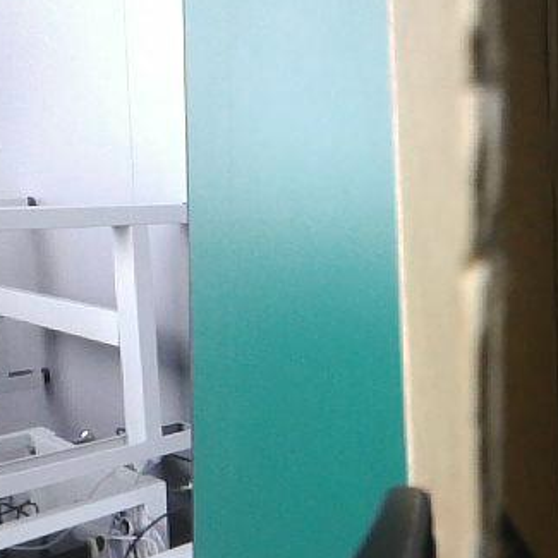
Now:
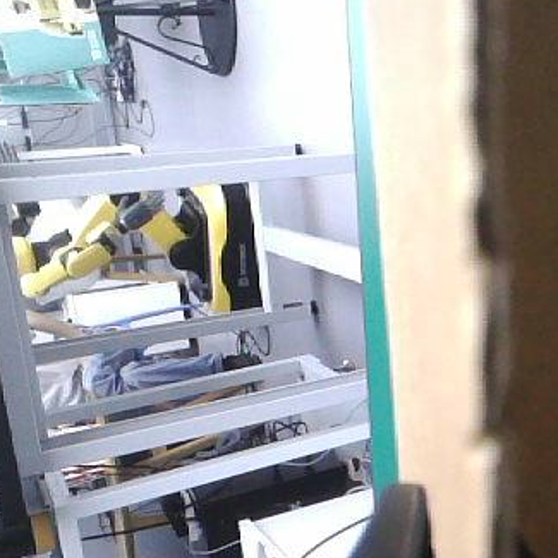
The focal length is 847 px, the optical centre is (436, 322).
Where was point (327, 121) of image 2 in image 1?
[64, 173]
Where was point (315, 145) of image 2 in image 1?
[50, 197]
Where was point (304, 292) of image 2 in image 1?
[34, 359]
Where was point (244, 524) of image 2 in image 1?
out of view
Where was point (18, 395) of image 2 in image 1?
out of view
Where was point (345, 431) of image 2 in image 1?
[89, 506]
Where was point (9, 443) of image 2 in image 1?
out of view
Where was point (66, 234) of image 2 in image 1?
out of view
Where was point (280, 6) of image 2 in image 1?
[13, 53]
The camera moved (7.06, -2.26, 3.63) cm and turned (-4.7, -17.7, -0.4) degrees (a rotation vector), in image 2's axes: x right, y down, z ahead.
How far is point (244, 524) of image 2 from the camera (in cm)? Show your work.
Match in image 1: out of view, so can't triangulate
Estimated depth ~ 190.9 cm
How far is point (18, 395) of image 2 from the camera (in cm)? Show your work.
Match in image 1: out of view, so can't triangulate
Estimated depth ~ 174.8 cm
